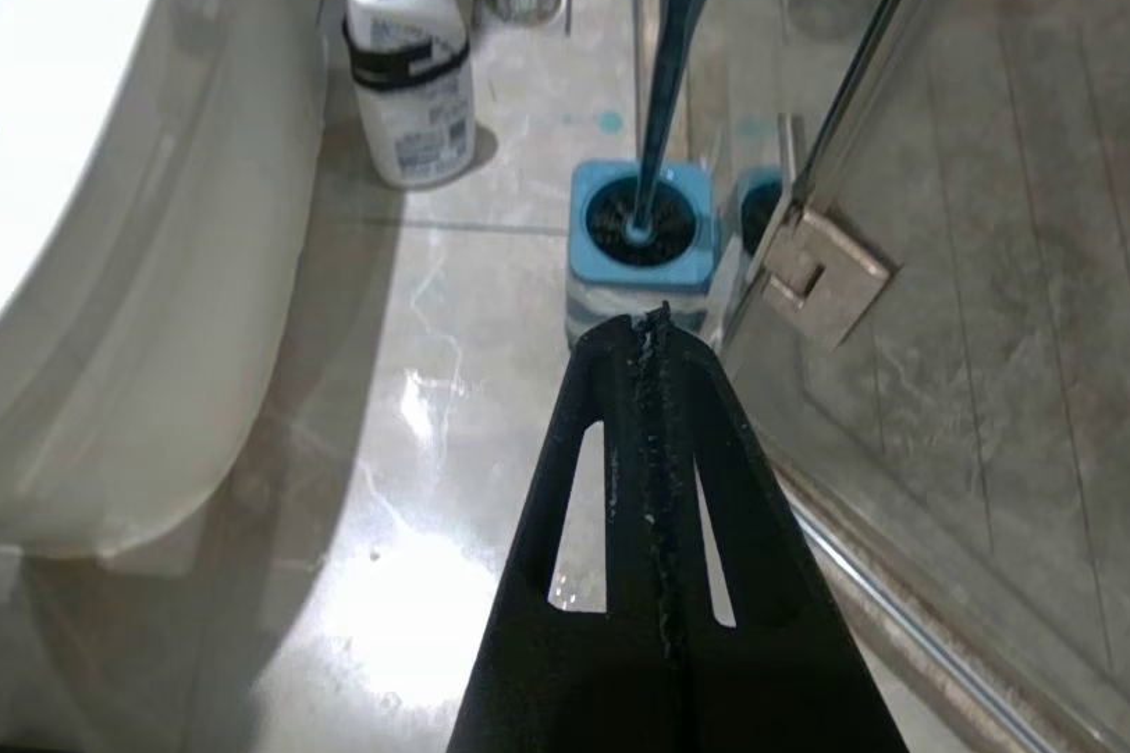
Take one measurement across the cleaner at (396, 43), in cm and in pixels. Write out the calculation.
Actual size ≈ 8.8 cm
Edges: (349, 52), (467, 31)
Apparent size = √((467 - 349)² + (52 - 31)²) = 120 px
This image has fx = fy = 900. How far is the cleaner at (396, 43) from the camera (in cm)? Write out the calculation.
Depth = focal length × actual size / apparent size = 900 × 8.8 / 120 = 66.0 cm
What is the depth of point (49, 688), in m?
0.651
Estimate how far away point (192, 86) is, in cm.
42.3
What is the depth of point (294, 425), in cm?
72.1
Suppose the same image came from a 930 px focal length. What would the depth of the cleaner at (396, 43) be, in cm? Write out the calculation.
Depth = focal length × actual size / apparent size = 930 × 8.8 / 120 = 68.2 cm
